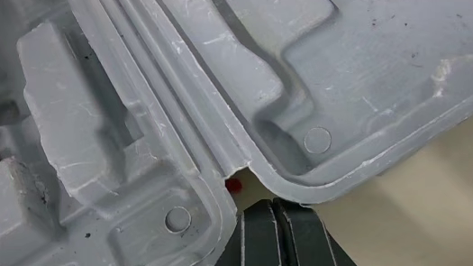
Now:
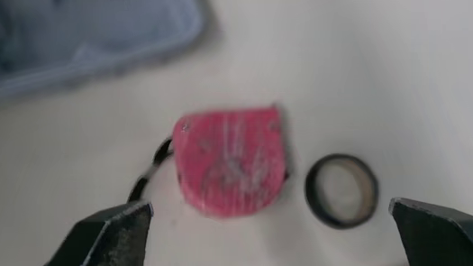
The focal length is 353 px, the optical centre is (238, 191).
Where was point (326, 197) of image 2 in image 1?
out of view
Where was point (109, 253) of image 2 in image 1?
on the gripper
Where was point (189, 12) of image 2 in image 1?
out of view
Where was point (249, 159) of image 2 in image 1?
out of view
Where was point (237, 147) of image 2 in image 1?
out of view
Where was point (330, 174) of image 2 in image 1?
out of view
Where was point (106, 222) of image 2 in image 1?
on the gripper
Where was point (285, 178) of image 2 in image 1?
out of view
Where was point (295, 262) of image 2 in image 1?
out of view
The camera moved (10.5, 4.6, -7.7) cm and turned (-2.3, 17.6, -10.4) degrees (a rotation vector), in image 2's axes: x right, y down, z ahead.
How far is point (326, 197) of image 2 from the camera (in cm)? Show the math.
In image 1: out of view, so can't triangulate
Depth ~ 20.2 cm
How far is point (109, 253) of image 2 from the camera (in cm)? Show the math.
In image 1: it moves with the camera, so can't triangulate
Depth ~ 7.0 cm
